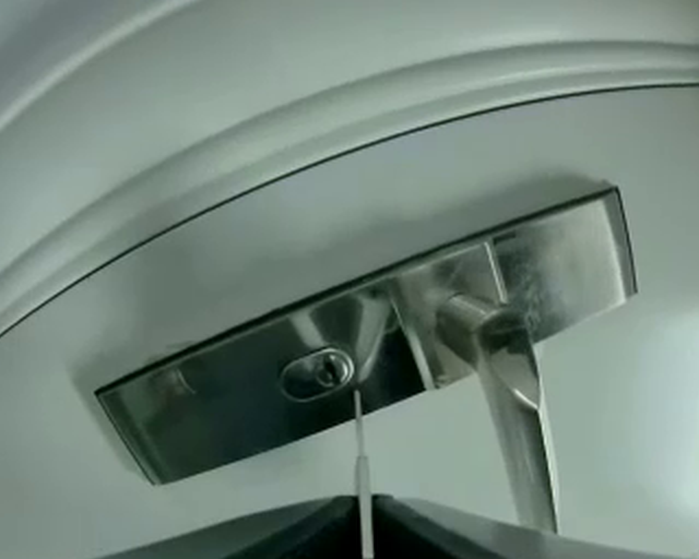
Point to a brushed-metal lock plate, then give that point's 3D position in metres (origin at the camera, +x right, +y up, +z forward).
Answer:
[223,398], at (-0.066, -0.061, 0.158)

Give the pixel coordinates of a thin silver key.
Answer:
[361,479]

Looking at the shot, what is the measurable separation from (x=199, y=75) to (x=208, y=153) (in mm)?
38

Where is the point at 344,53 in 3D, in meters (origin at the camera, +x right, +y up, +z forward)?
(-0.003, 0.108, 0.147)

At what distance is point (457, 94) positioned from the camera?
6.24 inches

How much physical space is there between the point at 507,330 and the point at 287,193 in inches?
4.67

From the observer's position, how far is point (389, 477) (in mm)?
179

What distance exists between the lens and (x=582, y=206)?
0.160 meters

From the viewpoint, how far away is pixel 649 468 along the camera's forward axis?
0.191 m

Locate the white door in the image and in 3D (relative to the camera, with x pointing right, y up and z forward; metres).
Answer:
(306, 46), at (-0.020, 0.110, 0.143)

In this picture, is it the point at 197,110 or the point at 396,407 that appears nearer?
the point at 197,110

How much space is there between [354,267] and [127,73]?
0.149 metres

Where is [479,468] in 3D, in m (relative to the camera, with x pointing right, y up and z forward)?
(0.086, -0.121, 0.183)

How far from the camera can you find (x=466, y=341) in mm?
127

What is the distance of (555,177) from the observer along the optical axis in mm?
167

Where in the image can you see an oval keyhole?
(317, 372)

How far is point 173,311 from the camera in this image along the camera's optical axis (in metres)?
0.163

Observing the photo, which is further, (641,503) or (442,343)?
(641,503)

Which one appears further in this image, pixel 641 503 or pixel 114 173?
pixel 641 503

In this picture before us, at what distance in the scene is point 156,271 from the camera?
0.533ft

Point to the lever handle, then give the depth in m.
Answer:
[518,422], 0.110 m

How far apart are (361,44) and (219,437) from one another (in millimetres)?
212
